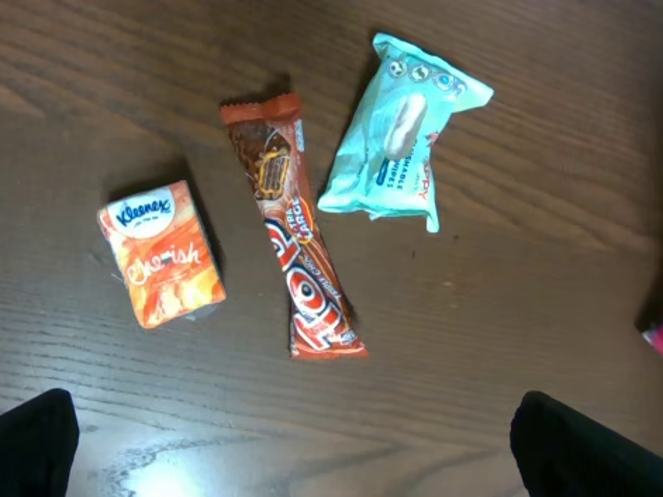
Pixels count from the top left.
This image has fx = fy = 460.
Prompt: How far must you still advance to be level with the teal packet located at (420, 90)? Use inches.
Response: The teal packet located at (420, 90) lies ahead of the gripper tips, along the gripper axis, by 9.0 in.

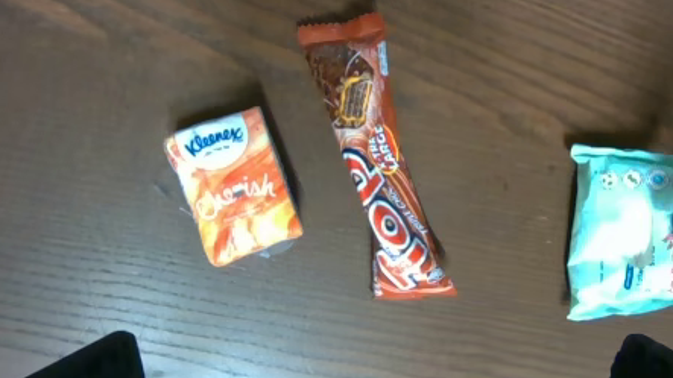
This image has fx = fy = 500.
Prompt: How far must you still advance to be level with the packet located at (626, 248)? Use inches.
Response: The packet located at (626, 248) lies ahead of the gripper tips, along the gripper axis, by 8.3 in.

